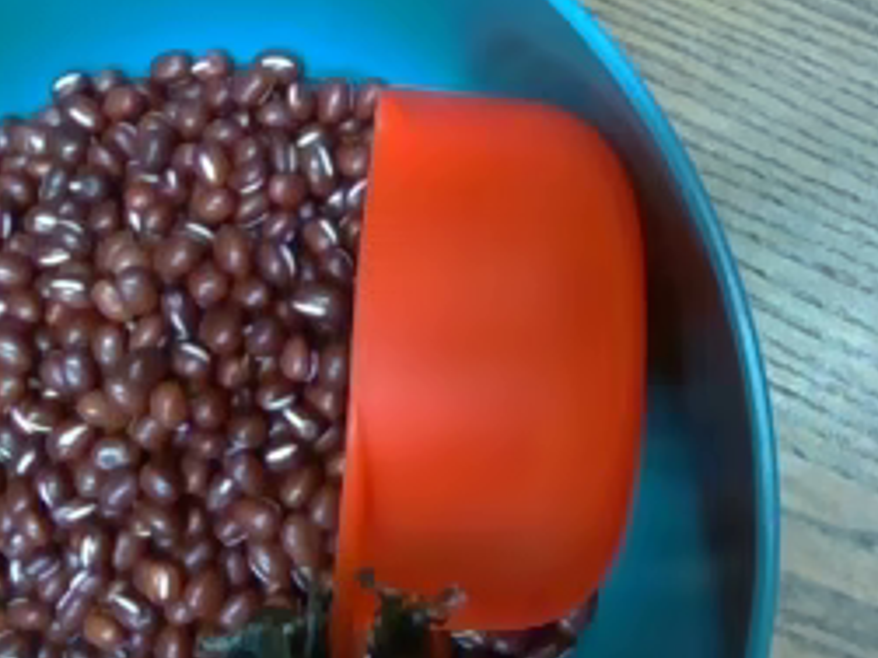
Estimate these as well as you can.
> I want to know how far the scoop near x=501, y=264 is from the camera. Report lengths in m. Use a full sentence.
Relative to the camera, the scoop near x=501, y=264 sits at a depth of 0.115 meters.
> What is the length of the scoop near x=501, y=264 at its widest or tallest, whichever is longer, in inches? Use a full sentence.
The true length of the scoop near x=501, y=264, not its pixel size, is 2.3 inches.
